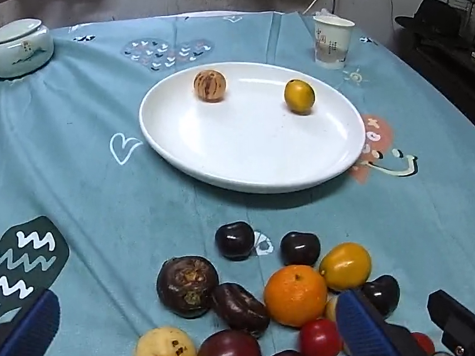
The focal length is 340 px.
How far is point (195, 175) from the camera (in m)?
0.308
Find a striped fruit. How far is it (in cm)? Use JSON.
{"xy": [209, 86], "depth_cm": 41.5}
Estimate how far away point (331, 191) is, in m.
0.320
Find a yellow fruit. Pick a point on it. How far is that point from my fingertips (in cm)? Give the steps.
Where the fingertips would meet: at (195, 280), depth: about 13.1 cm
Yellow fruit: at (299, 96), depth: about 39.5 cm
Ahead = object depth - fingertip depth = 39.5 - 13.1 = 26.4 cm
Right of the fingertips: about 12.7 cm
Down from the fingertips: about -15.0 cm
Straight-line distance = sqrt(ahead^2 + right^2 + down^2) = sqrt(26.4^2 + 12.7^2 + (-15.0)^2) = 32.9 cm
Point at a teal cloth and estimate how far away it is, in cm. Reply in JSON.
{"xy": [63, 184], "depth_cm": 33.6}
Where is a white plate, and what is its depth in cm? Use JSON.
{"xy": [251, 167], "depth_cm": 34.3}
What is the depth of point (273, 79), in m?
0.455
